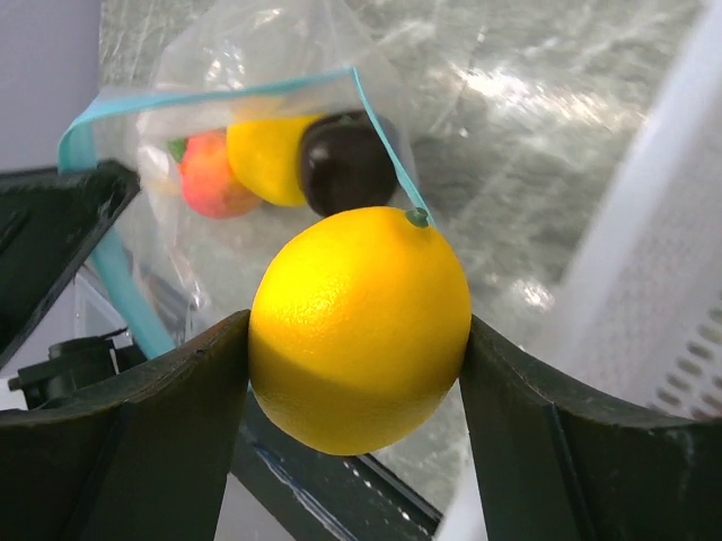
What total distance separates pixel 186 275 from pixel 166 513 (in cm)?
43.6

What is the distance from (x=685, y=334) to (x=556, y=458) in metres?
0.188

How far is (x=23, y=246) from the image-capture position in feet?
0.509

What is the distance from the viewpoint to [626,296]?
0.516 feet

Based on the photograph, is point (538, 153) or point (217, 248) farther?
point (217, 248)

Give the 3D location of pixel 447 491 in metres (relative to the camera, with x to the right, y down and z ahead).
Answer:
(0.055, 0.160, 0.315)

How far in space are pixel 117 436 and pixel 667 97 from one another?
156 millimetres

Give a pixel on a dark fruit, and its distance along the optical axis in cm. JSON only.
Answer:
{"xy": [344, 163], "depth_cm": 23.8}

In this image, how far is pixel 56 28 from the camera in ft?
1.738

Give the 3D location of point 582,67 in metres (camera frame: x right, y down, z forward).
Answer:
(0.111, -0.105, 0.229)

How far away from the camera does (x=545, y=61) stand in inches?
9.42

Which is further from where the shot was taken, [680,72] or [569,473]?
[680,72]

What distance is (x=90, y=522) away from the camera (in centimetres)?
6.8

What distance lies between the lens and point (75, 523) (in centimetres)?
6.5

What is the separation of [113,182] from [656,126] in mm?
181

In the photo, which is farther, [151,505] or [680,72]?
[680,72]

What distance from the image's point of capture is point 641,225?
0.445 feet

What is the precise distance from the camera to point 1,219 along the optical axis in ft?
0.494
